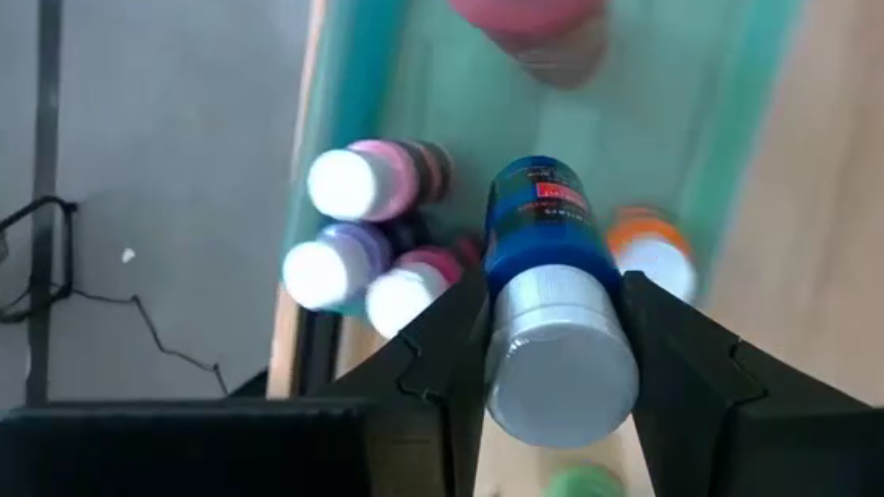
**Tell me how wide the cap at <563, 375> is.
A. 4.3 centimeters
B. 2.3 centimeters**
B.

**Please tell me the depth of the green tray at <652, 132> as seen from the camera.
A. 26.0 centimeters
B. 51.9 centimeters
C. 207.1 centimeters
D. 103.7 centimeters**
A.

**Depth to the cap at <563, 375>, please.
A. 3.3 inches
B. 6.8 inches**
A.

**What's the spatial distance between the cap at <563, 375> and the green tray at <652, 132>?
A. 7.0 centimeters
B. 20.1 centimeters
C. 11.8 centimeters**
B.

